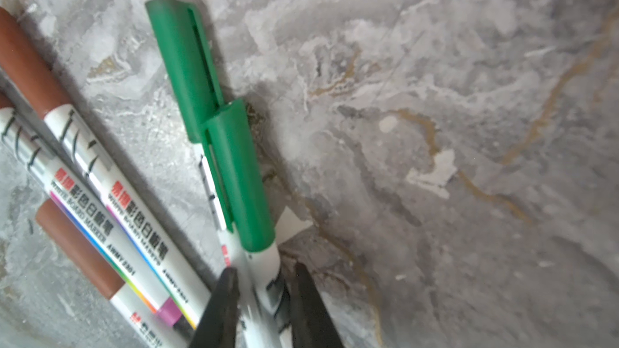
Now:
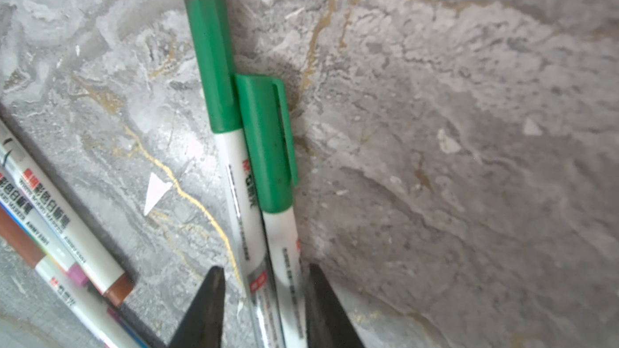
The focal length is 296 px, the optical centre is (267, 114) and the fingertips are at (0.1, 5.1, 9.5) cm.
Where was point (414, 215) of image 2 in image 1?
out of view
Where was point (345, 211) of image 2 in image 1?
[544, 285]
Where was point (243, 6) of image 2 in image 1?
[468, 32]
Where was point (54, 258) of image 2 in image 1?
[142, 291]
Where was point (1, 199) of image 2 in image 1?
[75, 213]
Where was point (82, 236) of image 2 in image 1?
[180, 268]
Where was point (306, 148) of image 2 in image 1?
[512, 210]
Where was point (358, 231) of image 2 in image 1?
[555, 308]
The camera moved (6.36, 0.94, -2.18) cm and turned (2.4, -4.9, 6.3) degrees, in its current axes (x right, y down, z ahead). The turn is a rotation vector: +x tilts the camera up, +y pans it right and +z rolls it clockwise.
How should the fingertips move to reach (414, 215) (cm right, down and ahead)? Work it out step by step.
Match in image 1: out of view, so can't triangulate
Estimated depth ~ 8.9 cm
Right of the camera = (x - centre x) * depth / focal length = (414 - 267) * 8.9 / 296 = 4.4 cm
Down from the camera = (y - centre y) * depth / focal length = (215 - 114) * 8.9 / 296 = 3.0 cm
Offset = (right, down, depth) - fingertips = (4.4, 3.0, 8.9) - (0.1, 5.1, 9.5) = (4.3, -2.1, -0.6) cm
Would the fingertips close on that exact spot? no
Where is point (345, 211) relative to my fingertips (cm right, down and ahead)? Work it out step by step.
Match in image 1: (544, 285)
Lens distortion: small
Corrected for the turn = (544, 285) rotated by (-2.4, 4.9, -6.3) degrees = (625, 282)
Disparity in x = 625 - 345 = 280 px
Pixels from centre = 625 - 267 = 358 px
Depth = (focal length * move right - pixels from centre * move ahead) / disparity = (296 * 6.36 - 358 * (-2.18)) / 280 = (1882.56 - (-780.44)) / 280 = 2663 / 280 = 9.5 cm
Right of the camera ~ 2.5 cm
Down from the camera ~ 2.9 cm
Offset = (right, down, depth) - fingertips = (2.5, 2.9, 9.5) - (0.1, 5.1, 9.5) = (2.4, -2.2, 0.0) cm
Would the fingertips close on that exact spot? no
